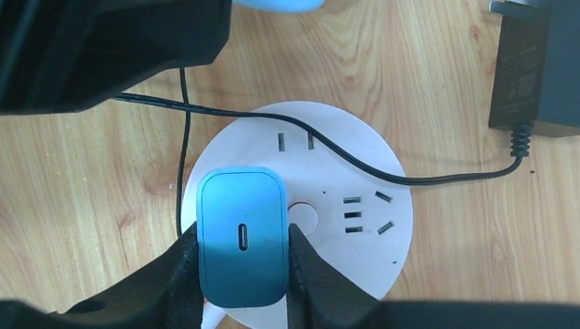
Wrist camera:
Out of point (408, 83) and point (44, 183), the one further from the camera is point (408, 83).
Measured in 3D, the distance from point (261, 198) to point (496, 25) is 17.9 cm.
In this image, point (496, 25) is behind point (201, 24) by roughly 11.4 cm.
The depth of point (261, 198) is 12.0 cm.
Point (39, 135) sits 18.0 cm from the camera.
